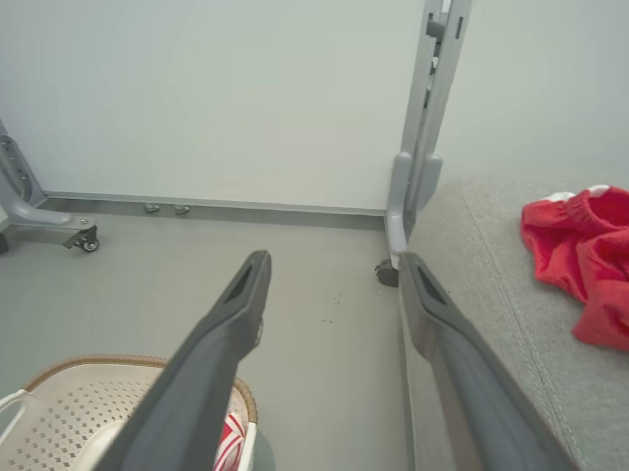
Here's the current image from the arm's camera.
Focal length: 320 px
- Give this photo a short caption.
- Gripper above a grey floor
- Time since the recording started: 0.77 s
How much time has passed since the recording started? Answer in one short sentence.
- 0.77 s have passed since the recording started.
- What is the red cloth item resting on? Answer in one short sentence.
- It is resting on a grey fabric-covered surface.
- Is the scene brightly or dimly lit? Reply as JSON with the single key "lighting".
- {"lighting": "bright"}
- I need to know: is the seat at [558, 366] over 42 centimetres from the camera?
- nope
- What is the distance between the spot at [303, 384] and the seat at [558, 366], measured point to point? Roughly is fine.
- 40 centimetres
